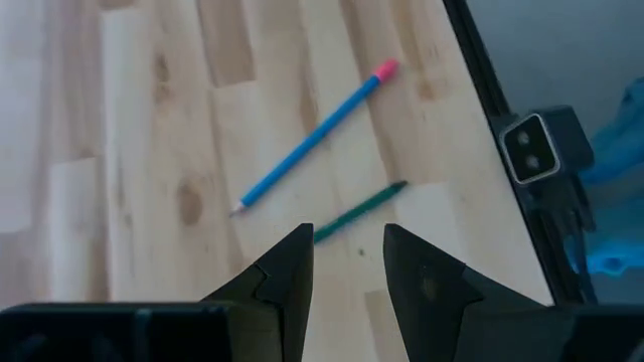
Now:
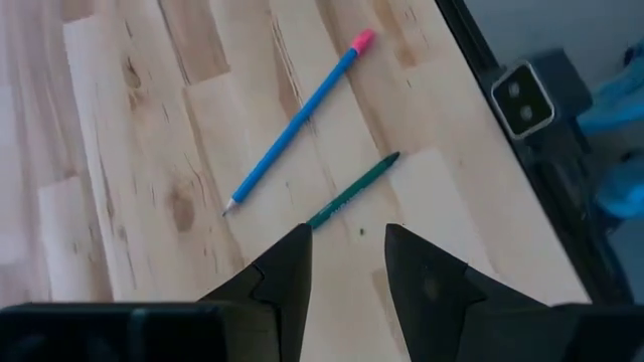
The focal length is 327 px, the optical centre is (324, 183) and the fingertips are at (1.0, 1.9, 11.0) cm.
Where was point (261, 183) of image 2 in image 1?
[271, 191]
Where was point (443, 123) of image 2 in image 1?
[451, 158]
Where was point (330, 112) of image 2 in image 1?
[347, 132]
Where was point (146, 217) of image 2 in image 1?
[154, 206]
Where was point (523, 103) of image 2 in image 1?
[530, 152]
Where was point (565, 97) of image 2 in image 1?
[569, 152]
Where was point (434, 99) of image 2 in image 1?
[446, 134]
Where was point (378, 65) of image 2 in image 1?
[398, 94]
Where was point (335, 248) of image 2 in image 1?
[335, 265]
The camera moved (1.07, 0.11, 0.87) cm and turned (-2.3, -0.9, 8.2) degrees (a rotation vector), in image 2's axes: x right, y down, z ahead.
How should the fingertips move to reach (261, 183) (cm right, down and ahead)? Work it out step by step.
In image 1: (271, 191)
Lens distortion: small
Without the rotation = (271, 191) rotated by (2.3, 0.9, -8.2) degrees = (277, 185)
Shift in x = 277 − 261 = 16 px
Pixels from centre = 277 − 324 = -47 px
Depth = (focal length × move right − pixels from centre × move ahead) ÷ shift = (327 × 1.07 − (-47) × 0.87) ÷ 16 = (349.89 − (-40.89)) ÷ 16 = 390.78 ÷ 16 = 24.4 cm
Right of the camera = (x − centre x) × depth ÷ focal length = (261 − 324) × 24.4 ÷ 327 = -4.7 cm
Down from the camera = (y − centre y) × depth ÷ focal length = (183 − 183) × 24.4 ÷ 327 = 0.0 cm
From the fingertips = (right, down, depth) − fingertips = (-4.7, 0.0, 24.4) − (1.0, 1.9, 11.0) = (-5.7, -1.9, 13.4) cm
If I closed now, would that point be between the fingertips? no
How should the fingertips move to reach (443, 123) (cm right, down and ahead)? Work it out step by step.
In image 1: (451, 158)
Lens distortion: small
Without the rotation = (451, 158) rotated by (2.3, 0.9, -8.2) degrees = (452, 126)
Shift in x = 452 − 443 = 9 px, too small to triangulate
Depth ≈ 25.1 cm
Right of the camera = (x − centre x) × depth ÷ focal length = (443 − 324) × 25.1 ÷ 327 = 9.1 cm
Down from the camera = (y − centre y) × depth ÷ focal length = (123 − 183) × 25.1 ÷ 327 = -4.6 cm
From the fingertips = (right, down, depth) − fingertips = (9.1, -4.6, 25.1) − (1.0, 1.9, 11.0) = (8.1, -6.5, 14.1) cm
If I closed now, would that point be between the fingertips? no
